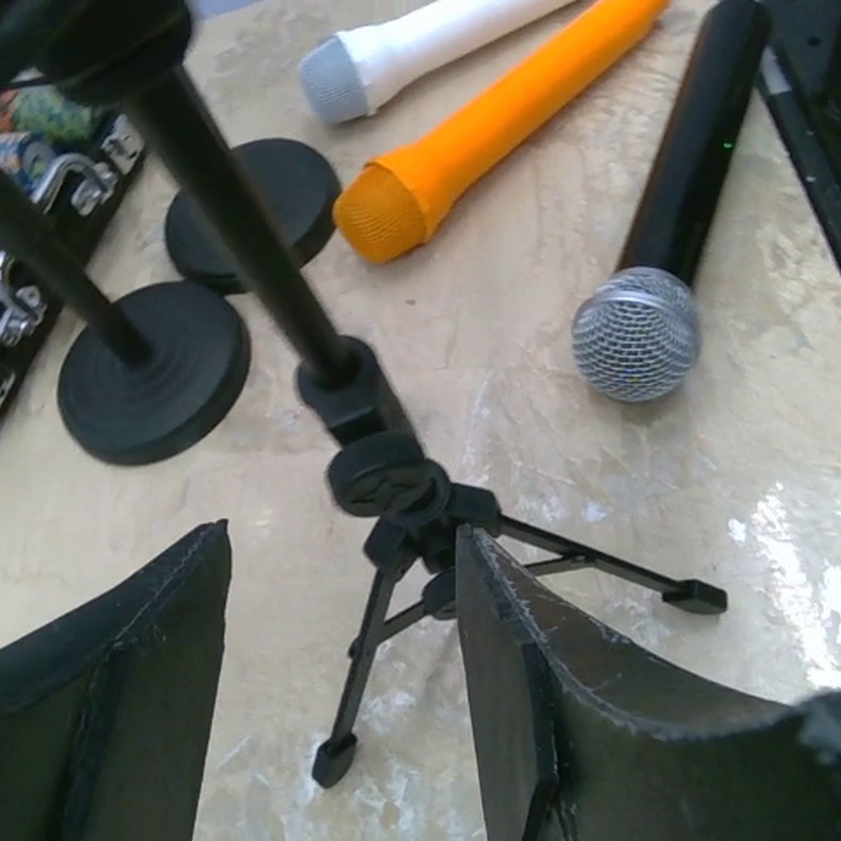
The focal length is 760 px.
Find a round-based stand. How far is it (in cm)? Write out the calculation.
Pixel: (139, 412)
Opposite edges: (78, 443), (230, 306)
Apparent span = sqrt((230 - 78)^2 + (443 - 306)^2) = 205 px
Actual span ≈ 10.6 cm
Depth = focal length * actual span / apparent span = 760 * 10.6 / 205 = 39.3 cm
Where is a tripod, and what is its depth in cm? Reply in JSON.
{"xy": [114, 53], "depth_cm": 8.6}
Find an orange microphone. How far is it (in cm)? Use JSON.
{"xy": [393, 205], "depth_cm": 36.8}
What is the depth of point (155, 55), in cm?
9.0
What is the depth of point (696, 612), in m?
0.277
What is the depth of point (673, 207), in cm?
32.5
